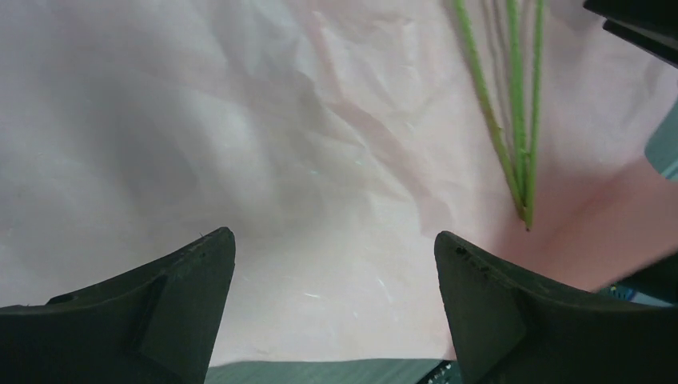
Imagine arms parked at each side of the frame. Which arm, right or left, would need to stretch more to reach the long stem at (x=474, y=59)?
left
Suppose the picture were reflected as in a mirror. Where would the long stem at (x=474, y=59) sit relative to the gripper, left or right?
left
